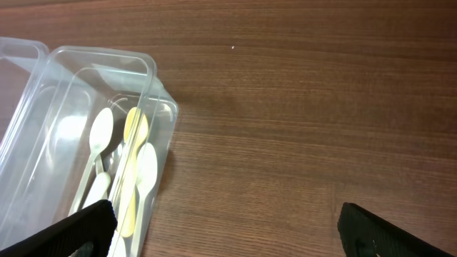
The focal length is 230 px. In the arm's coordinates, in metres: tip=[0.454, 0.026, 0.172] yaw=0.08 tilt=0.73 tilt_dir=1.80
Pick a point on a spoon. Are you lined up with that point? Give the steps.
Spoon: at (102, 126)
Going straight down, the gripper lands at: (248, 203)
Offset right in the image: about -0.187 m
Offset up in the image: about 0.095 m
Image right, in the arm's axes = (cos(yaw), sin(yaw)) = (cos(0.08), sin(0.08)) = (0.997, 0.080)
Image up, in the arm's axes = (-sin(yaw), cos(yaw)) = (-0.080, 0.997)
Move = offset right * image right + offset up * image up = -0.187 * (0.997, 0.080) + 0.095 * (-0.080, 0.997) = (-0.194, 0.080) m
New position = tip + move = (0.454, 0.026) + (-0.194, 0.080) = (0.260, 0.106) m
Length of the move = sqrt((-0.194)^2 + 0.080^2) = 0.210 m
Lined up (within 0.02 m)? 0.210 >= 0.02, so no
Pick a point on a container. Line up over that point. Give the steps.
Container: at (83, 79)
Going straight down, the gripper lands at: (248, 203)
Offset right in the image: about -0.202 m
Offset up in the image: about 0.148 m
Image right, in the arm's axes = (cos(yaw), sin(yaw)) = (cos(0.08), sin(0.08)) = (0.997, 0.080)
Image up, in the arm's axes = (-sin(yaw), cos(yaw)) = (-0.080, 0.997)
Move = offset right * image right + offset up * image up = -0.202 * (0.997, 0.080) + 0.148 * (-0.080, 0.997) = (-0.213, 0.131) m
New position = tip + move = (0.454, 0.026) + (-0.213, 0.131) = (0.241, 0.157) m
Length of the move = sqrt((-0.213)^2 + 0.131^2) = 0.250 m
Lined up before moving (within 0.02 m)? 0.250 >= 0.02, so no
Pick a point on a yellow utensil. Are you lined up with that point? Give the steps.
Yellow utensil: at (127, 203)
Going straight down, the gripper lands at: (248, 203)
Offset right in the image: about -0.145 m
Offset up in the image: about -0.001 m
Image right, in the arm's axes = (cos(yaw), sin(yaw)) = (cos(0.08), sin(0.08)) = (0.997, 0.080)
Image up, in the arm's axes = (-sin(yaw), cos(yaw)) = (-0.080, 0.997)
Move = offset right * image right + offset up * image up = -0.145 * (0.997, 0.080) + (-0.001) * (-0.080, 0.997) = (-0.144, -0.013) m
New position = tip + move = (0.454, 0.026) + (-0.144, -0.013) = (0.310, 0.013) m
Length of the move = sqrt((-0.144)^2 + (-0.013)^2) = 0.145 m
Lined up (within 0.02 m)? 0.145 >= 0.02, so no
